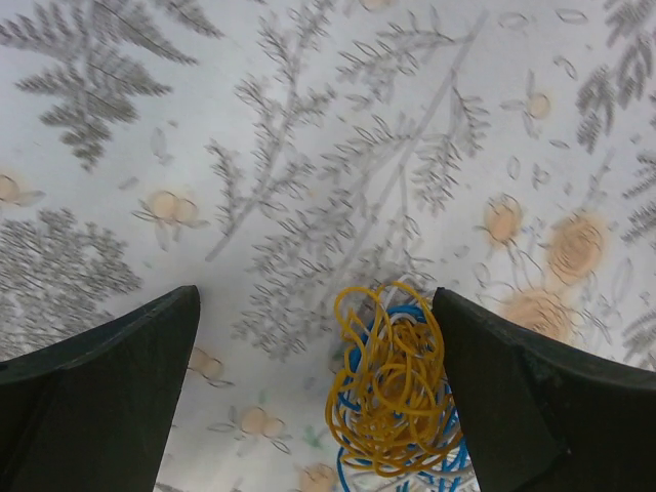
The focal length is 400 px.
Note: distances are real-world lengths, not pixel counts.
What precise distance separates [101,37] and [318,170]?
8.4 centimetres

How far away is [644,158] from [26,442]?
0.742ft

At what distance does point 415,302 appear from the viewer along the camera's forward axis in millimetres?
166

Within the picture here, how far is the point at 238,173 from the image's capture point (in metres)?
0.145

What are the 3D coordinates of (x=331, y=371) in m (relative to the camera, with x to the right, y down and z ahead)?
(0.005, 0.051, 0.167)

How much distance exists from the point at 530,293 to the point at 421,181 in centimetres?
7.2

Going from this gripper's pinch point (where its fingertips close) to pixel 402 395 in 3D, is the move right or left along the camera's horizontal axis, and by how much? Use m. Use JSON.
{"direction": "right", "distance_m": 0.031}

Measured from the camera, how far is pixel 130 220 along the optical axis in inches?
5.63

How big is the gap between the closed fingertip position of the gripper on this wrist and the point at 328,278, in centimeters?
1.2

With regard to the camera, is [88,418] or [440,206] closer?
[88,418]

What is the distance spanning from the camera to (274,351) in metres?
0.161

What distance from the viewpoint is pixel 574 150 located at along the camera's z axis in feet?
0.542

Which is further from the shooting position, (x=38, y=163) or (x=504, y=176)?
(x=504, y=176)

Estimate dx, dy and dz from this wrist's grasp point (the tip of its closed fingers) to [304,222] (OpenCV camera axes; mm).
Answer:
(-4, -28, 4)

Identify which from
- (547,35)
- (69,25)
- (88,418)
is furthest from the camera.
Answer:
(547,35)

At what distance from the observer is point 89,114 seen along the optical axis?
13.4 cm

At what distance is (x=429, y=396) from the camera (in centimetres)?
14.5

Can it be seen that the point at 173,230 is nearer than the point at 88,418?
No

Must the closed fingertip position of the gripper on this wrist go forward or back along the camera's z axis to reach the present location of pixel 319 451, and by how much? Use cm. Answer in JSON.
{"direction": "forward", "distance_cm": 2.6}

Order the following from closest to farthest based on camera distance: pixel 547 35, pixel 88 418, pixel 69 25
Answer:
pixel 88 418, pixel 69 25, pixel 547 35

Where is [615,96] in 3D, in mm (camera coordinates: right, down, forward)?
(121, -63, 163)

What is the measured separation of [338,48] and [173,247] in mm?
93

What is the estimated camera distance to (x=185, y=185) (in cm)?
14.3

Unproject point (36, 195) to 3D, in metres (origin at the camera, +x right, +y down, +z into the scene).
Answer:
(-0.097, -0.019, 0.137)

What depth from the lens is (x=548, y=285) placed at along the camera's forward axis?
176 mm

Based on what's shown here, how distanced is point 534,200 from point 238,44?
131mm

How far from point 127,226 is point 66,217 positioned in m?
0.021
